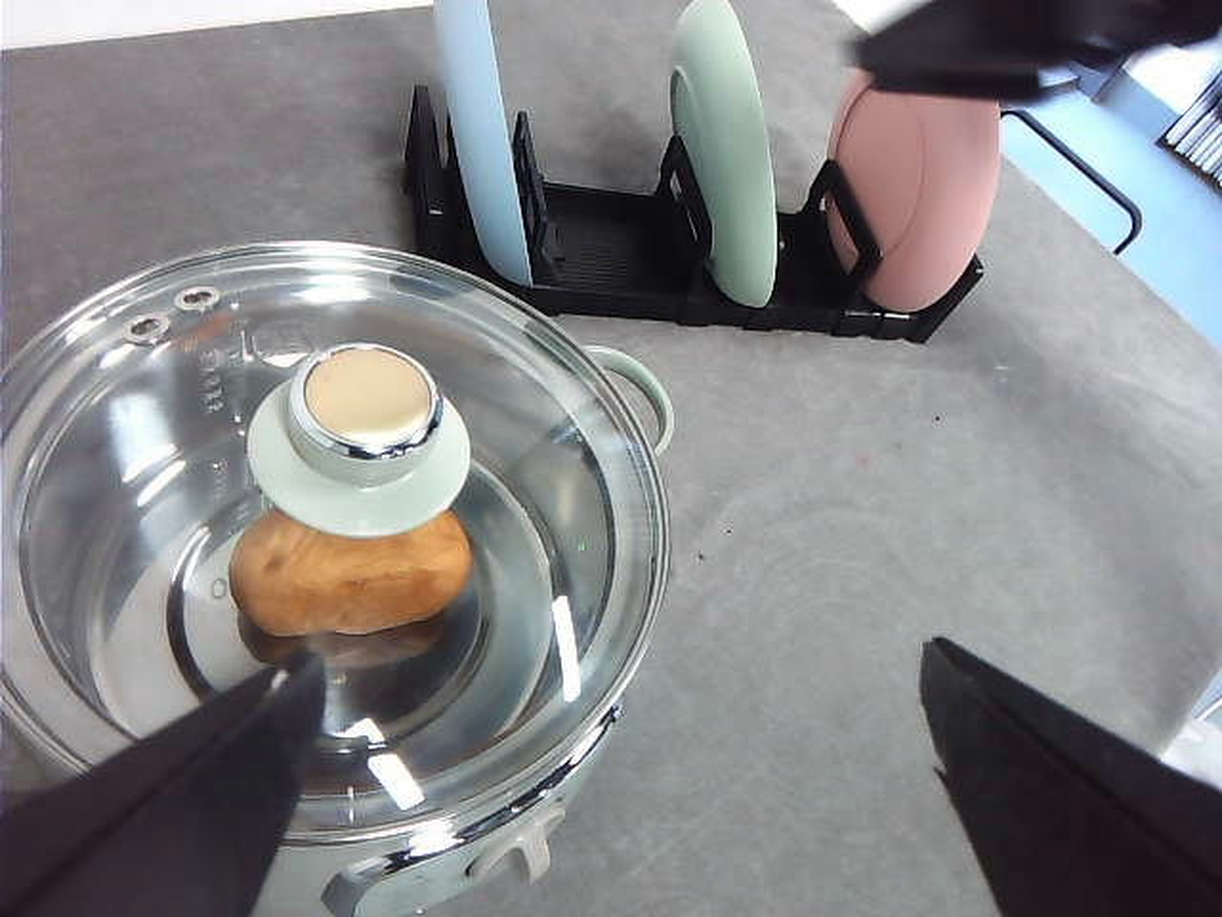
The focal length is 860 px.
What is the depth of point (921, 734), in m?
0.499
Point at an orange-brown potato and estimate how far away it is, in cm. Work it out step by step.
Position in the image: (298, 577)
Edges: (230, 573), (468, 573)
Apparent size = 468 - 230 = 238 px
Real size ~ 9.3 cm
Depth = focal length * real size / apparent size = 860 * 9.3 / 238 = 33.6 cm
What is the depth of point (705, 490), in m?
0.554
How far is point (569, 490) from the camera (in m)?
0.404
